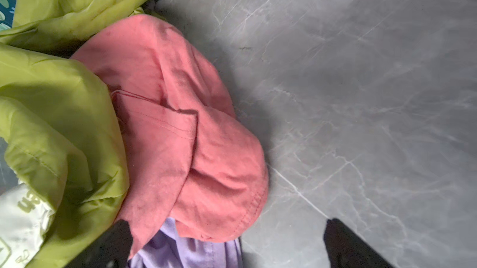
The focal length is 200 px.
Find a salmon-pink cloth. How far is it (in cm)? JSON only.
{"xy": [198, 177], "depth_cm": 18.7}
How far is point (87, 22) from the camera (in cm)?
24.2
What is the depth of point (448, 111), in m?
0.145
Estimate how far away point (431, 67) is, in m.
0.153
